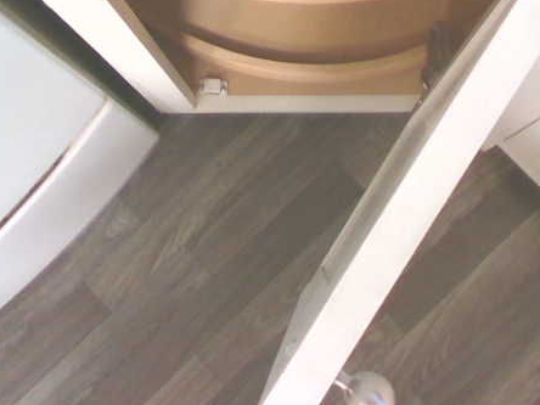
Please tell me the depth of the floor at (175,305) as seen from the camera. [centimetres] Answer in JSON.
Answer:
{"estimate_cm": 110}
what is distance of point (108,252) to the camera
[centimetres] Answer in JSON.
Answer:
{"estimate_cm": 111}
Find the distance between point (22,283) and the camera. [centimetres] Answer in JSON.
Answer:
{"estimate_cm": 99}
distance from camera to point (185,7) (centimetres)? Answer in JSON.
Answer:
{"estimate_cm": 99}
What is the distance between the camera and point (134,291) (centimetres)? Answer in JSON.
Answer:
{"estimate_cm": 111}
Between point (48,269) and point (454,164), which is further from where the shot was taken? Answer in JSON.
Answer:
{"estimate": "point (48,269)"}
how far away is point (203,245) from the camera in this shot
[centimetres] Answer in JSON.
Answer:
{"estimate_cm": 110}
